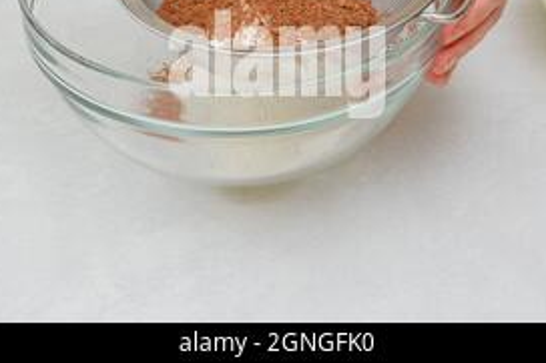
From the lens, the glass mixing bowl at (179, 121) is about 760 millimetres away.
